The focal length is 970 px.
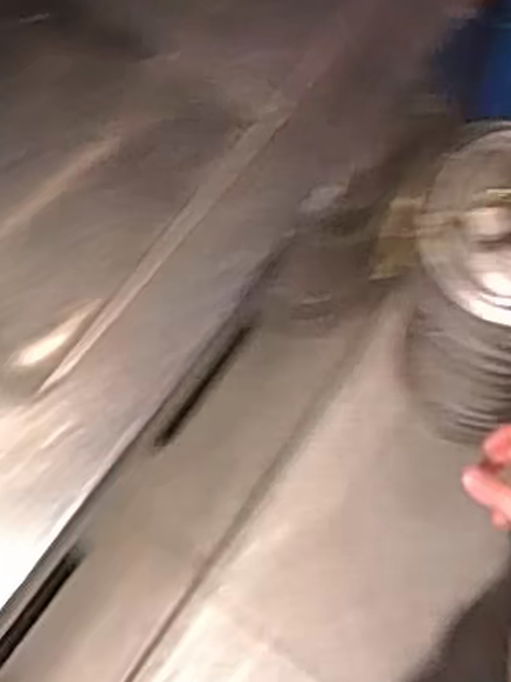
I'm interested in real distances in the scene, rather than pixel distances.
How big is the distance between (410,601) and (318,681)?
0.159m

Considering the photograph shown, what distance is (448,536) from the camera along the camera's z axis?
1418 millimetres

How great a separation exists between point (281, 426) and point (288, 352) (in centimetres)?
10.5

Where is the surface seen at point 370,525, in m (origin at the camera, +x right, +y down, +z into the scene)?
(0.168, 0.258, 1.429)

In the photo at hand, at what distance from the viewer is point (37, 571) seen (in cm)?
70.4

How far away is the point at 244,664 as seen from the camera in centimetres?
138.9

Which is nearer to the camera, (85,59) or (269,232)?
(269,232)

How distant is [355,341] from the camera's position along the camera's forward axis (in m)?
1.460

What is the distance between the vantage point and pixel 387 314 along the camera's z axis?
1458mm

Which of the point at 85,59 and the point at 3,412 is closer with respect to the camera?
the point at 3,412

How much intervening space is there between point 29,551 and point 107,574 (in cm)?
67.9

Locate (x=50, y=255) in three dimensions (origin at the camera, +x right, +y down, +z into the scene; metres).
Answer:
(-0.161, -0.071, 0.799)

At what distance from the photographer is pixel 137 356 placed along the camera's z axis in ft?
2.418

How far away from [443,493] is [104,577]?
0.475m

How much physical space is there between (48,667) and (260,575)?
0.285m

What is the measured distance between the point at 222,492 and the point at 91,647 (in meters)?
0.249

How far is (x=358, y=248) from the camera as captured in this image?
3.819ft

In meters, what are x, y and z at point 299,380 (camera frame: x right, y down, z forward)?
(0.067, 0.053, 1.438)

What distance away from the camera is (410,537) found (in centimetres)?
142.3

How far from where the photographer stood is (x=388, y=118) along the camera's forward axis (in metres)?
0.983
